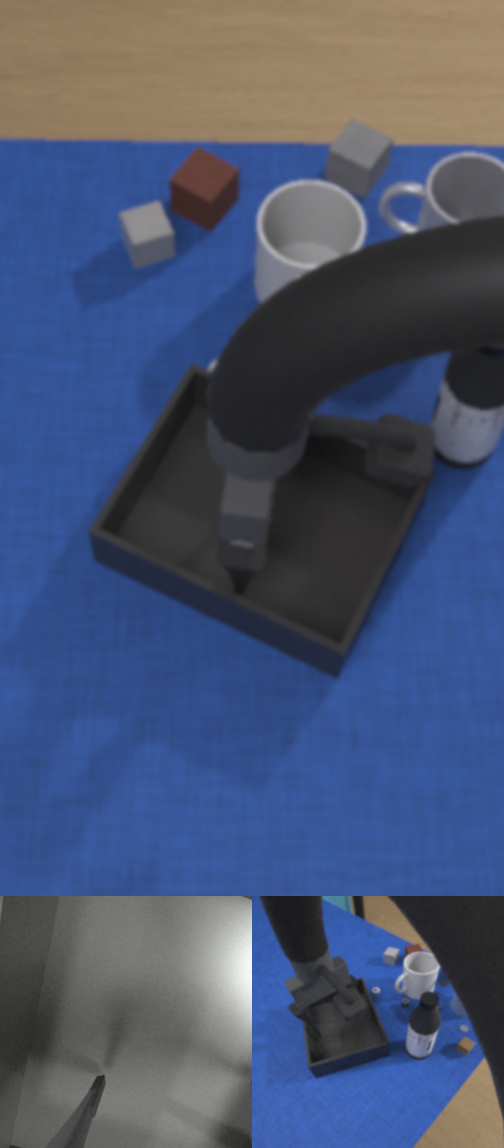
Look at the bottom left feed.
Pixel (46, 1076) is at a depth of 0.194 m.
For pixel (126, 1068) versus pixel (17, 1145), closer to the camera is pixel (126, 1068).
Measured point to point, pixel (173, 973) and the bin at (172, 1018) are 0.027 m apart.
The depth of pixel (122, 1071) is 0.186 m.
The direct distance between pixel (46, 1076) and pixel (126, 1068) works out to 0.051 m.
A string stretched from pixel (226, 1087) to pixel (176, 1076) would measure 0.033 m.
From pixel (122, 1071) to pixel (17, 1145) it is 0.098 m.
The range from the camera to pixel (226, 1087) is 0.180 m.
